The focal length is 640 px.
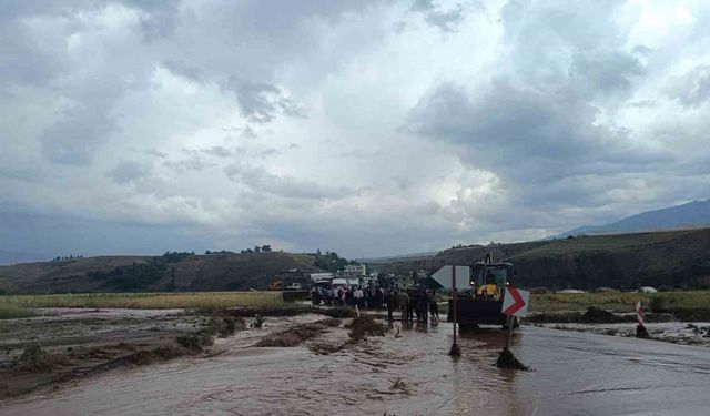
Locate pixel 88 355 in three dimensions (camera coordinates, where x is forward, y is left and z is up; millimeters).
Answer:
(17688, 7340, -4059)

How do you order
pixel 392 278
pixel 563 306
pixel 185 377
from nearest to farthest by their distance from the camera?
1. pixel 185 377
2. pixel 563 306
3. pixel 392 278

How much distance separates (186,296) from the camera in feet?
236

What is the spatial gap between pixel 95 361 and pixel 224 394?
674 centimetres

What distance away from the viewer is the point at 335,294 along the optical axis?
167ft

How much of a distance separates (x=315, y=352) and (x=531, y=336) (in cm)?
957

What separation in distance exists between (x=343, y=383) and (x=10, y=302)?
5763 cm

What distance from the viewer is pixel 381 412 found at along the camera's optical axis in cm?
1034

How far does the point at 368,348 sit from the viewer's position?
775 inches

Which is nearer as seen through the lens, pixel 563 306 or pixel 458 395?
pixel 458 395

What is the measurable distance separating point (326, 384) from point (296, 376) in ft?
4.13

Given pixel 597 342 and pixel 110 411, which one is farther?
pixel 597 342

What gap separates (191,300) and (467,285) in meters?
48.0

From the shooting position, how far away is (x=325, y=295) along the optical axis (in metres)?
53.3

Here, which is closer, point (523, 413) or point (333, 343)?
point (523, 413)

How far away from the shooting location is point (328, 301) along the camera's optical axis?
51.8 m

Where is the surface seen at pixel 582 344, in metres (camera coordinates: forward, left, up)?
(21.48, -7.62, -4.56)

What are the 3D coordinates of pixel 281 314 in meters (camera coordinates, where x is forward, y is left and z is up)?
(41.53, 4.77, -6.88)

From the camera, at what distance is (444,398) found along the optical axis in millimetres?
11586

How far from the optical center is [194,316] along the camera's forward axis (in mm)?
39062

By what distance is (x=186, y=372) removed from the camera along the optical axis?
15016 millimetres

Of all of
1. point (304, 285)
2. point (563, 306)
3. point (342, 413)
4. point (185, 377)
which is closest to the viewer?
point (342, 413)

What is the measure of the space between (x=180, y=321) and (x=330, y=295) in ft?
62.3
